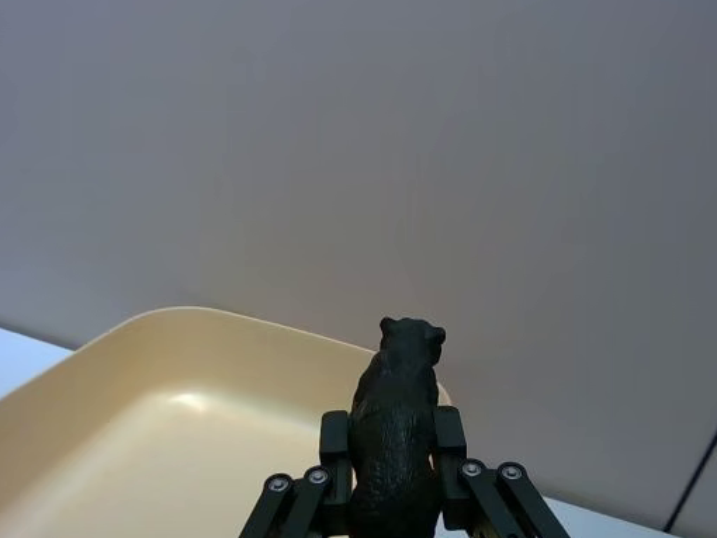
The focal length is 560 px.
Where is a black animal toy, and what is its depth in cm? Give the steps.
Position in the image: (398, 401)
Endpoints: (349, 430), (435, 432)
Apparent span = sqrt((435 - 349)**2 + (432 - 430)**2) = 86 px
Real span ~ 2.5 cm
Depth = focal length * real span / apparent span = 560 * 2.5 / 86 = 16.3 cm
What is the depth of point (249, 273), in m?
0.407
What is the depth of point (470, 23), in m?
0.288
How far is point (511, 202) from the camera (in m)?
0.329
